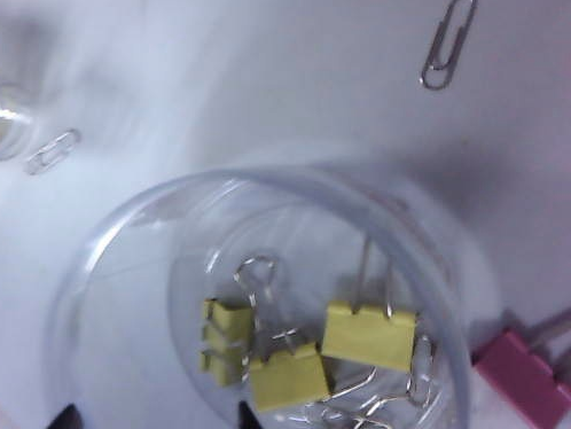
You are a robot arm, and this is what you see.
Looking at the picture, what's the actual width of the yellow clip at (368, 337)? Answer: Approximately 0.7 inches
Give the 3D distance separating the pink binder clip at (516, 372) and the yellow clip at (368, 337). Answer: Approximately 1.6 inches
please estimate depth for the pink binder clip at (516, 372) Answer: Approximately 5.8 inches
